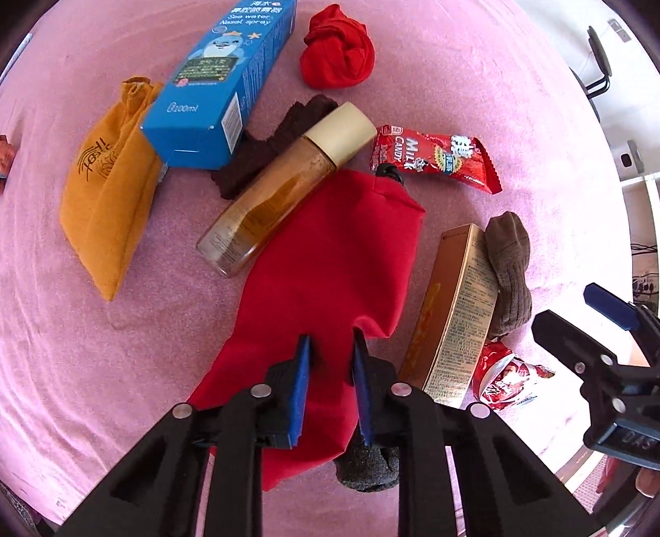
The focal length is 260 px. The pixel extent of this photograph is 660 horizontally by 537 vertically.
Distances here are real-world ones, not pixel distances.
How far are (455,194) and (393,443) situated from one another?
16.5cm

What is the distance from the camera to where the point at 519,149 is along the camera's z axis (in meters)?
0.187

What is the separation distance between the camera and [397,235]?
0.372 feet

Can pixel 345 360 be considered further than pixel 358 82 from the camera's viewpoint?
No

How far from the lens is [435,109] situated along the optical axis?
17.0 cm

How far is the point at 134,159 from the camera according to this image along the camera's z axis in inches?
4.03

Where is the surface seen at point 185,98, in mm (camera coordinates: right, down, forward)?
(-67, -79, 88)

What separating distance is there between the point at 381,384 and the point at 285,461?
0.223 ft

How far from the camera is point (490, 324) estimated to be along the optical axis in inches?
5.67

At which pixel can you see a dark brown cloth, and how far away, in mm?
[271,147], 136 mm

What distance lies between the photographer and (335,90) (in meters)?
0.156

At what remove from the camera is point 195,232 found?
138 millimetres

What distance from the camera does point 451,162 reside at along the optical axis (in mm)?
145

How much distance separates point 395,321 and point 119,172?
0.528 feet

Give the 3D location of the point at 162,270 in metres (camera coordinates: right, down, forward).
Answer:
(-0.101, 0.000, 0.133)

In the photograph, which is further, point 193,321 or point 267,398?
point 193,321

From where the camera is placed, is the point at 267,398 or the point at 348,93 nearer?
the point at 267,398

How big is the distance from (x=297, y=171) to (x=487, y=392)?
0.190 m
